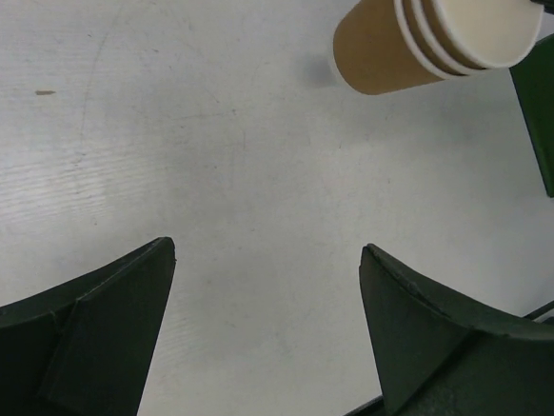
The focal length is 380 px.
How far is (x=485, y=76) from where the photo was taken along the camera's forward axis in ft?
1.566

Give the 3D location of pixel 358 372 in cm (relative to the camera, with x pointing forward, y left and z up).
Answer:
(38.6, -8.4, -17.0)

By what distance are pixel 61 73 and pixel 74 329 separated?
263 mm

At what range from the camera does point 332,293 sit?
14.73 inches

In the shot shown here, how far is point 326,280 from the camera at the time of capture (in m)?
0.372

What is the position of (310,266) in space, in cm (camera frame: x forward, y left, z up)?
(36.4, -3.3, -5.6)

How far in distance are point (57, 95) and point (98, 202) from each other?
84mm

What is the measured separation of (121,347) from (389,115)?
1.236ft

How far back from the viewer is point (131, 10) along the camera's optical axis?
29.9cm

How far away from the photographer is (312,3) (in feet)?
1.217

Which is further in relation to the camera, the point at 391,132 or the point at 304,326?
the point at 391,132

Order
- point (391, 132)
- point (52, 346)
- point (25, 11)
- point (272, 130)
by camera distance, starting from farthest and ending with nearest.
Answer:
point (391, 132) → point (272, 130) → point (25, 11) → point (52, 346)

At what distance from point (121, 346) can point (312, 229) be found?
27.6 centimetres

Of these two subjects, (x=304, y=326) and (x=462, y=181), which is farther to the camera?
(x=462, y=181)

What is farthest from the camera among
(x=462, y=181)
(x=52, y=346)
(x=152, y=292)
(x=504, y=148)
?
(x=504, y=148)

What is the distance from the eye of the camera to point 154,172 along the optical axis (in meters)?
0.304

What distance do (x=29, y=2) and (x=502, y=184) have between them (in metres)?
0.536

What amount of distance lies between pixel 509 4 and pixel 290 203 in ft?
0.720

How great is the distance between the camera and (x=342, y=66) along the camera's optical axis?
0.277 m

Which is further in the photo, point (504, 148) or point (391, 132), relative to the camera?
point (504, 148)

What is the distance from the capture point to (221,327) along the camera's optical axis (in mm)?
325

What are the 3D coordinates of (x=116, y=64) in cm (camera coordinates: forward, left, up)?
(29.4, 12.7, 11.4)

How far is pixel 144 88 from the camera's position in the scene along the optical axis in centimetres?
30.2
